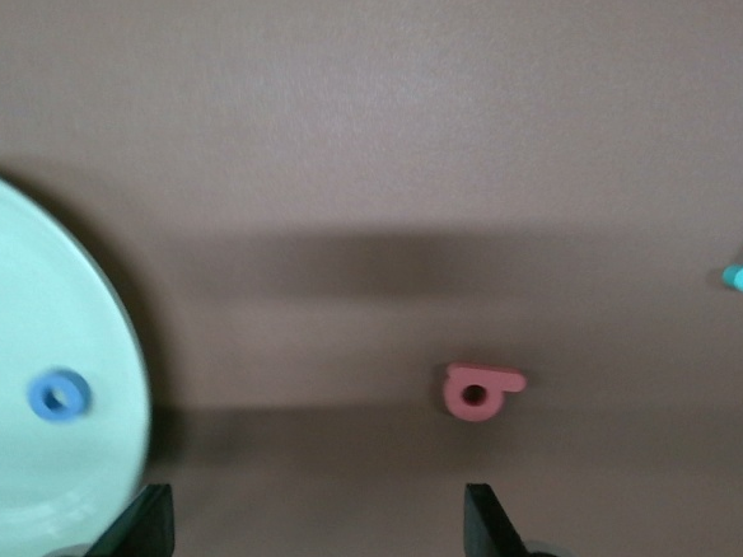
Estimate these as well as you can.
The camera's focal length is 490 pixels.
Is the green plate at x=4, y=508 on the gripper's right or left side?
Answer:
To grasp the green plate at x=4, y=508, the jaws have to slide left.
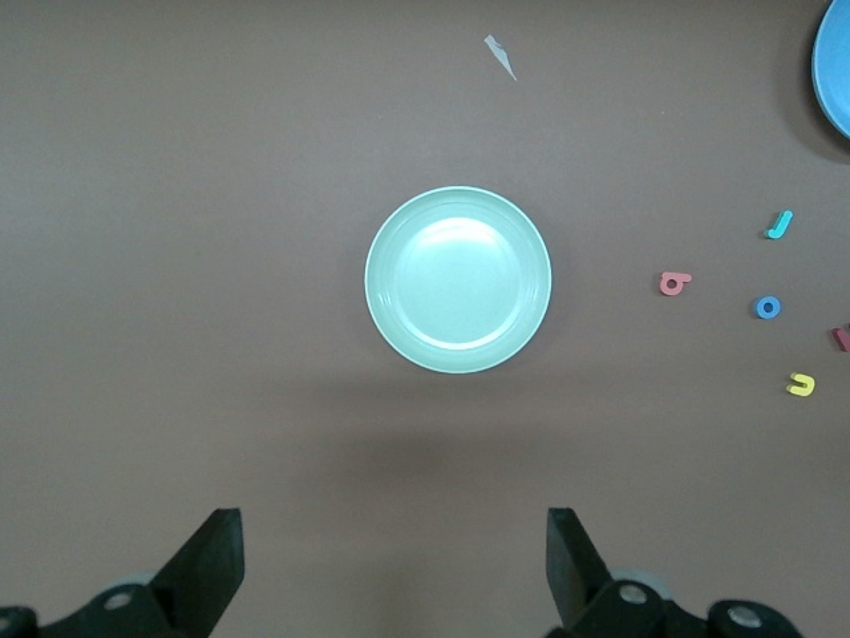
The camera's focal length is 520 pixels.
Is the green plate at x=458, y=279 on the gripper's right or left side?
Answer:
To grasp the green plate at x=458, y=279, the jaws have to slide right.
